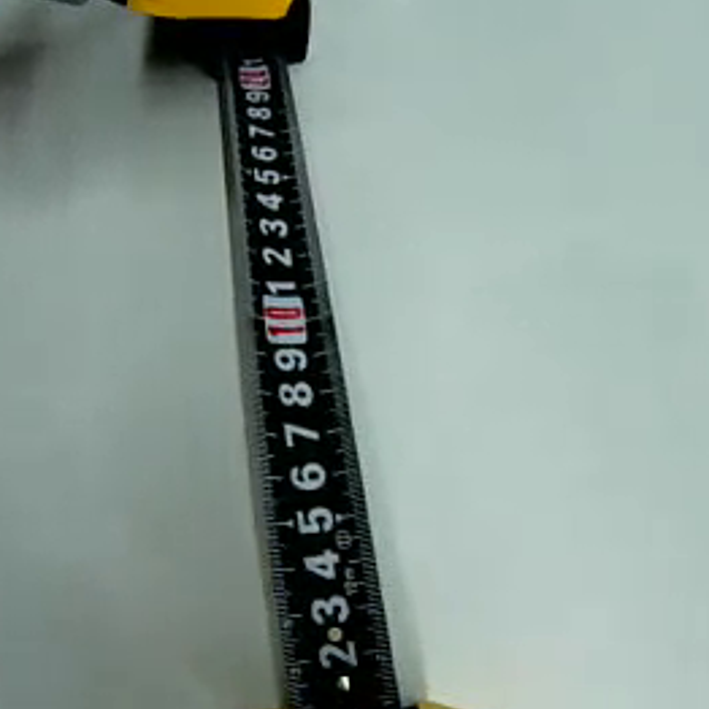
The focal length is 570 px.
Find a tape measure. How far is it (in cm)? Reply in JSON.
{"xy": [323, 572], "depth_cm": 11.1}
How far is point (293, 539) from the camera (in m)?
0.113
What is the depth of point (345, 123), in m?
0.170
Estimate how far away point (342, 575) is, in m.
0.111
